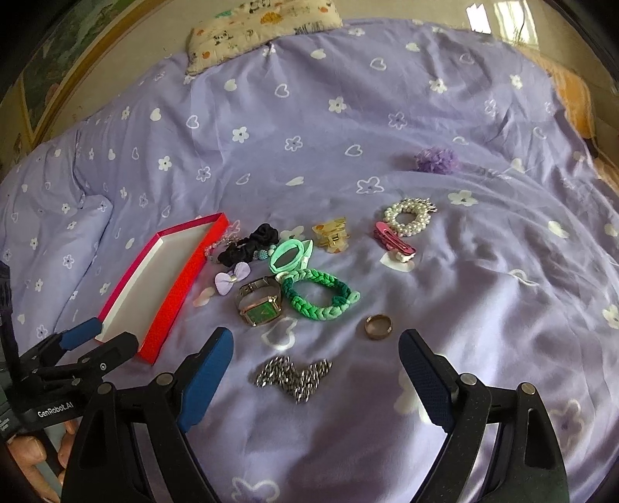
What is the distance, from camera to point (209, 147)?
50.8 centimetres

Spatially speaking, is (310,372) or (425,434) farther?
(310,372)

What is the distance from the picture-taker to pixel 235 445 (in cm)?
12.8

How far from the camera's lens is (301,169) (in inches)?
17.67

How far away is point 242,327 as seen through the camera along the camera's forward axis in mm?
229

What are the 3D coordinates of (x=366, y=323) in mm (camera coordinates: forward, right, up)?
(192, 44, -49)

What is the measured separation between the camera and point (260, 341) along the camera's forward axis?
0.679ft

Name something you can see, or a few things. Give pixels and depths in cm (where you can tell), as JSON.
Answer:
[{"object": "watch", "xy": [259, 306], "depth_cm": 22.2}, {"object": "green braided band", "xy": [321, 300]}, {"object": "black scrunchie", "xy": [252, 242], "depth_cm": 28.8}, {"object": "gold ring", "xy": [378, 326]}, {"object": "silver chain", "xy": [294, 377]}, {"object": "bed", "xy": [348, 116], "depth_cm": 46.6}]

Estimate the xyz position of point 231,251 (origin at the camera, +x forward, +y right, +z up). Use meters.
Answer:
(0.296, -0.109, 0.018)

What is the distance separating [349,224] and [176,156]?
1.758ft

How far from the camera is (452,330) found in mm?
144

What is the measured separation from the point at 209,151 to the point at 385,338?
0.58 meters

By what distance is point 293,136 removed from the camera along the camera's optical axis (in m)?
0.50

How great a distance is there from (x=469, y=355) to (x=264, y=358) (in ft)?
0.53

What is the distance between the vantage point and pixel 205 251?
1.130ft

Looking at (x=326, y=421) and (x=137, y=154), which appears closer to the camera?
(x=326, y=421)

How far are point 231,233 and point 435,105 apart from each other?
50.4 centimetres

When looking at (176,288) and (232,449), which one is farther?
(176,288)
